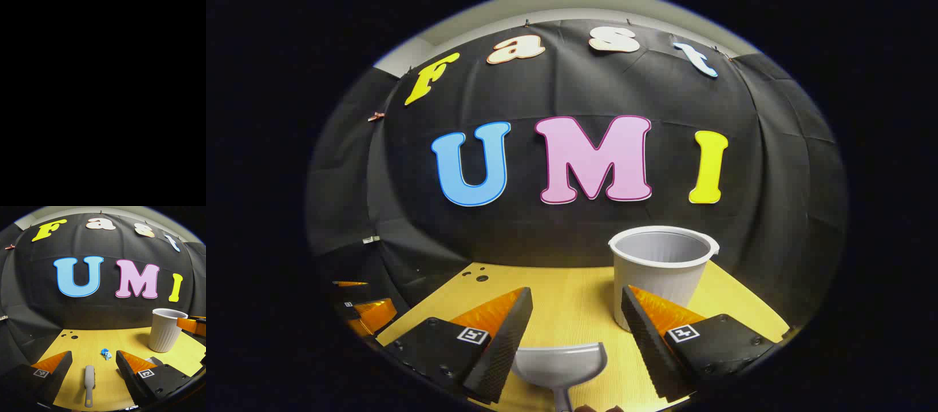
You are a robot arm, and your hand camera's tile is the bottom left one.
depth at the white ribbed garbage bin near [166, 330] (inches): 14
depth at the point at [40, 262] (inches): 18
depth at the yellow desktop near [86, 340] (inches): 23
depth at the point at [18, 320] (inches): 20
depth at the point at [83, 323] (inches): 27
